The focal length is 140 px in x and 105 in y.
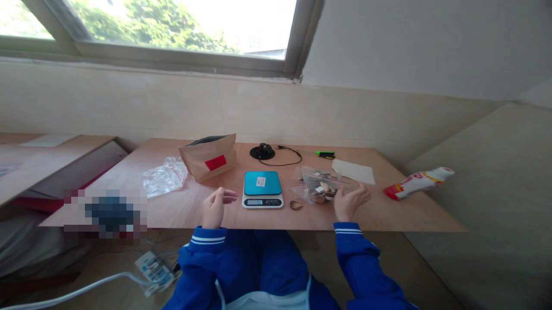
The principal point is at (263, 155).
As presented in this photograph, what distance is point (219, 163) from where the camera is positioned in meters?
0.476

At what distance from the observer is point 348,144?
747mm

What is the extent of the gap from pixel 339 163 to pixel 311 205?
33.3 cm

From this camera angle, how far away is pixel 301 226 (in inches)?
16.10

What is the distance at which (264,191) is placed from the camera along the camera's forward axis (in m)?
0.472

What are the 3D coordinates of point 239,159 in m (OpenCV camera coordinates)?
(-0.111, 0.023, 0.644)

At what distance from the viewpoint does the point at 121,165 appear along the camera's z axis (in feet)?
1.797

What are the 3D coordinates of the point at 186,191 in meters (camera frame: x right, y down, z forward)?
(-0.269, 0.166, 0.479)

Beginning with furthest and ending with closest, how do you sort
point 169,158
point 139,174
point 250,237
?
point 169,158 > point 139,174 > point 250,237

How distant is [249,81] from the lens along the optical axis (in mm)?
509

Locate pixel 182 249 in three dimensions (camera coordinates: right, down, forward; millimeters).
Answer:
(-152, 235, 259)

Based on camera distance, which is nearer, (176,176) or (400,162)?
(176,176)

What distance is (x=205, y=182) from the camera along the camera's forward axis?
514mm

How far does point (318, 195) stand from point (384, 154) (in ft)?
2.237

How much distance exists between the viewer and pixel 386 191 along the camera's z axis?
518mm

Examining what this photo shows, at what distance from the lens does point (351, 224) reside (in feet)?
1.154

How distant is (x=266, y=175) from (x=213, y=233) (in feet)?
0.963

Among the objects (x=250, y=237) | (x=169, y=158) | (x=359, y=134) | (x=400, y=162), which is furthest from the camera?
(x=400, y=162)

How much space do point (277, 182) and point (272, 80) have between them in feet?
1.641

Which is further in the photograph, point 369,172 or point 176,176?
point 369,172

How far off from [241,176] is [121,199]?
0.370 m

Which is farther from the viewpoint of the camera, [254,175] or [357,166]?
[357,166]

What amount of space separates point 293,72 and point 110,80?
2.199 feet
